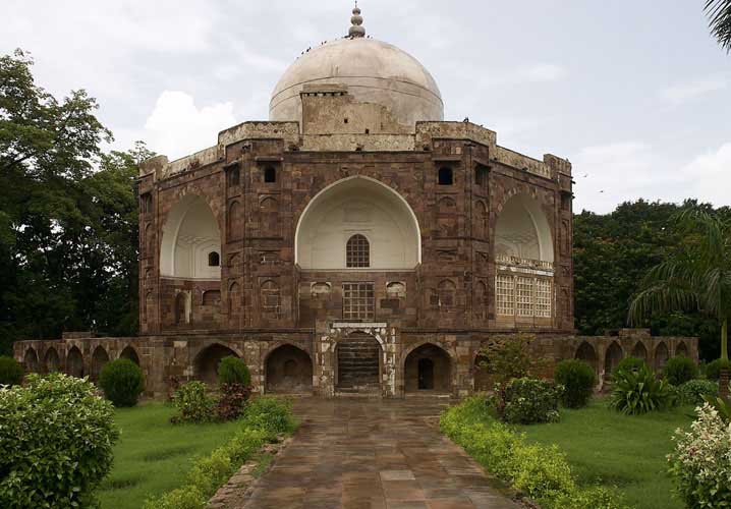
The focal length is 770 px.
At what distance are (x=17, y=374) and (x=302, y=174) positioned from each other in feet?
38.6

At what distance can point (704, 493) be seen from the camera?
7105 mm

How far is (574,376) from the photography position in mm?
19047

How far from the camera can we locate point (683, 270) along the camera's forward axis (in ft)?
57.6

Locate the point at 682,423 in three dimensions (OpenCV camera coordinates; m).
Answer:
(6.57, 3.51, 16.00)

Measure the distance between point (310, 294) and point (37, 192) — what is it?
13540 millimetres

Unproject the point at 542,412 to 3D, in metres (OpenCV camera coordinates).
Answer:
(3.67, 3.29, 16.06)

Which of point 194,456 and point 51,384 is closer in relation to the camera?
point 51,384

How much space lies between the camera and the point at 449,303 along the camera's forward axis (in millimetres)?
27516

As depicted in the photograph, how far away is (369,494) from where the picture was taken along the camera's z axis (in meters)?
9.54

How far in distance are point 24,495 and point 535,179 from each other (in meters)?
27.4

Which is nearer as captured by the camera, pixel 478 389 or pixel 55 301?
pixel 478 389

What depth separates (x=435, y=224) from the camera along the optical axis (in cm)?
2772

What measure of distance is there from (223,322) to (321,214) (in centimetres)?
555

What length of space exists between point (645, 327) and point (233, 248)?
21370 mm

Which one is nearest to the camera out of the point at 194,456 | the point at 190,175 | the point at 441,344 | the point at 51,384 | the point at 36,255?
the point at 51,384

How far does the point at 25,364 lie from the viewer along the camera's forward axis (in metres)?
32.3

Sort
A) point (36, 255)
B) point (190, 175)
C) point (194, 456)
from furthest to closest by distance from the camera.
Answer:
point (36, 255) → point (190, 175) → point (194, 456)

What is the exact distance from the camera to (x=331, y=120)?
1176 inches

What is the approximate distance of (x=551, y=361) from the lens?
2786cm

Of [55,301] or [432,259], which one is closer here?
[432,259]

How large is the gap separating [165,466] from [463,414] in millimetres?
7305

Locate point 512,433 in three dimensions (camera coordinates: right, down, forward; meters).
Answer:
(2.62, 3.19, 13.78)
